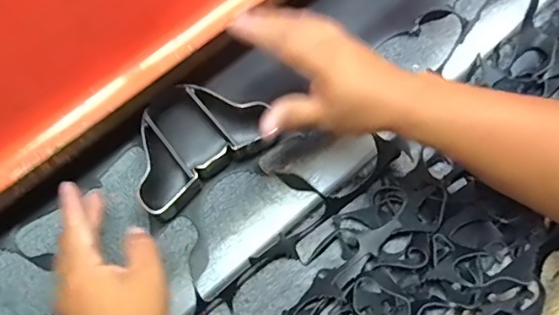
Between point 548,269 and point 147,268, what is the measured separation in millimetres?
347

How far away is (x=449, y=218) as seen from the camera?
44.7 cm

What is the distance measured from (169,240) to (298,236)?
0.118 meters

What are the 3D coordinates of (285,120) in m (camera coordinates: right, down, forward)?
(0.005, -0.030, 0.379)

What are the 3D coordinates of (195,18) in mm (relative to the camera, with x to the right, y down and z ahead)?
(-78, -128, 433)

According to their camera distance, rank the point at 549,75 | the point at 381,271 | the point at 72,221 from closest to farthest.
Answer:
the point at 72,221 → the point at 381,271 → the point at 549,75

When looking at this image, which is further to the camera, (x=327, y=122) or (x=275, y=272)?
(x=275, y=272)

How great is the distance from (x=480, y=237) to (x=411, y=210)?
65 mm

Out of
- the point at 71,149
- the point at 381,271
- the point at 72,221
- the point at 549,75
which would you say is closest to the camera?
the point at 72,221

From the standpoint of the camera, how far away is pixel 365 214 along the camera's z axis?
462mm

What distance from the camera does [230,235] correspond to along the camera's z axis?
1.403 ft

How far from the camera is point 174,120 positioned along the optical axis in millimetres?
445

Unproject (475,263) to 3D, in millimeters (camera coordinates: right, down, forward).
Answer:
(172, 92, 422)

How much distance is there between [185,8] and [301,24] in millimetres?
118

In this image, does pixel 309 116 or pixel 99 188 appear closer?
pixel 309 116

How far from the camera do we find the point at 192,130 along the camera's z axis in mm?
446

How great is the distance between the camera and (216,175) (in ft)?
1.473

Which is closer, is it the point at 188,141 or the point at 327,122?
the point at 327,122

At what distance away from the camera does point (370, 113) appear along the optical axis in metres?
0.368

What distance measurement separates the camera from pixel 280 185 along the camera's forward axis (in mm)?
443

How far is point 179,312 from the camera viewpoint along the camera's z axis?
1.308 ft

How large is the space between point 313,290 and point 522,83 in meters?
0.309

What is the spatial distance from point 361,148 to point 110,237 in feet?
0.807
